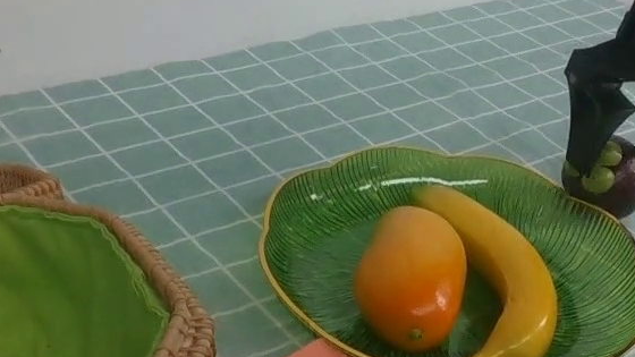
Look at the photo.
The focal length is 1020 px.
Question: which of the point at (94, 26) and the point at (550, 269) does the camera see from farther away
Answer: the point at (94, 26)

Question: What's the range from the camera to the point at (221, 19) in millimeters?
Answer: about 921 mm

Question: What's the depth of the point at (164, 54) in this frame in millimeters?
Answer: about 905 mm

